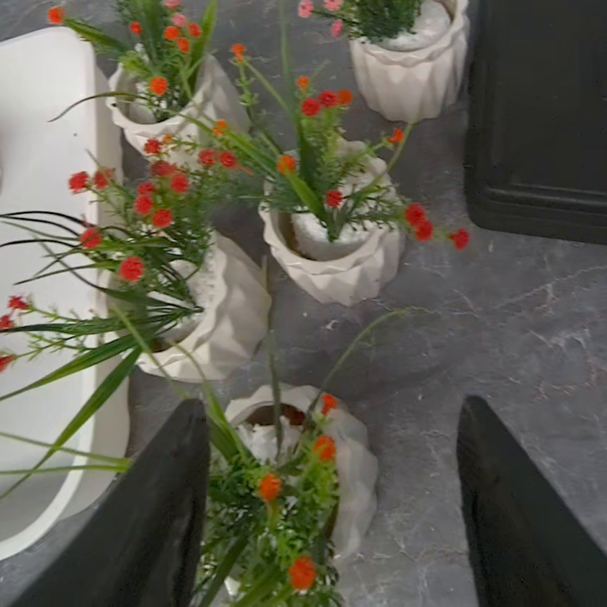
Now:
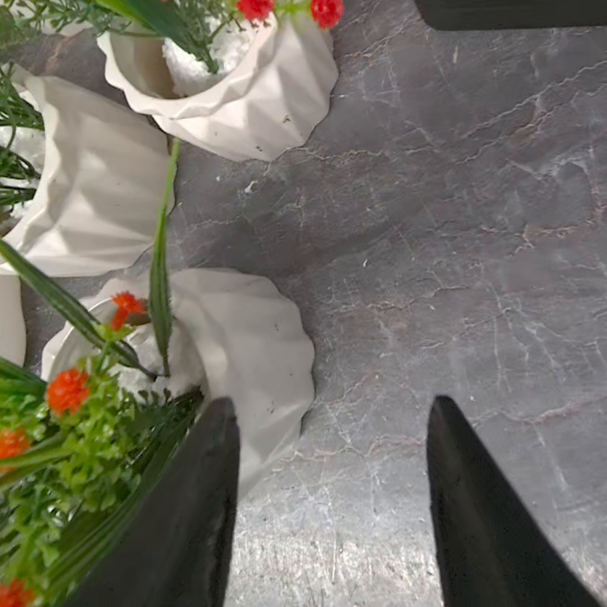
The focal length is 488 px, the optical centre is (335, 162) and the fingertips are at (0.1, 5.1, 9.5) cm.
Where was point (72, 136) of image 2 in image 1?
[230, 275]
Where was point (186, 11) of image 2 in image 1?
[334, 206]
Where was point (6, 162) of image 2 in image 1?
[181, 287]
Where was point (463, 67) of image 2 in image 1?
[496, 255]
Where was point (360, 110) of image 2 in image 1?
[420, 276]
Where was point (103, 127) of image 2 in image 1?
[245, 269]
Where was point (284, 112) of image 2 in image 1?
[378, 275]
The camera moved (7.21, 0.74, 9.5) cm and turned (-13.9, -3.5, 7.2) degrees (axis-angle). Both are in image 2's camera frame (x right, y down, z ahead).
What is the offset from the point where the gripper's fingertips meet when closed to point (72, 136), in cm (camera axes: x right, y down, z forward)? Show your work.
Same point in image 1: (230, 275)
Lens distortion: small
With the camera's turn undone = (230, 275) rotated by (13.9, 3.5, -7.2) degrees = (270, 164)
Shift in x = 270 - 72 = 198 px
Pixels from centre = 270 - 335 = -65 px
Depth = (focal length * move right - pixels from centre * move ahead) / shift = (488 * 7.21 - (-65) * 9.5) / 198 = (3518.48 - (-617.5)) / 198 = 4135.98 / 198 = 20.9 cm
Right of the camera = (x - centre x) * depth / focal length = (72 - 335) * 20.9 / 488 = -11.3 cm
Down from the camera = (y - centre y) * depth / focal length = (136 - 162) * 20.9 / 488 = -1.1 cm
Offset = (right, down, depth) - fingertips = (-11.3, -1.1, 20.9) - (0.1, 5.1, 9.5) = (-11.4, -6.2, 11.4) cm
Between the fingers? no
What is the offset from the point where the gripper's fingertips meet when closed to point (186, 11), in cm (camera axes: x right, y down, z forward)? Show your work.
Same point in image 1: (334, 206)
Lens distortion: small
With the camera's turn undone = (334, 206) rotated by (13.9, 3.5, -7.2) degrees = (362, 85)
Shift in x = 362 - 186 = 176 px
Pixels from centre = 362 - 335 = 27 px
Depth = (focal length * move right - pixels from centre * move ahead) / shift = (488 * 7.21 - 27 * 9.5) / 176 = (3518.48 - 256.5) / 176 = 3261.98 / 176 = 18.5 cm
Right of the camera ≈ -5.7 cm
Down from the camera ≈ -5.3 cm
Offset = (right, down, depth) - fingertips = (-5.7, -5.3, 18.5) - (0.1, 5.1, 9.5) = (-5.8, -10.4, 9.0) cm
Between the fingers? no
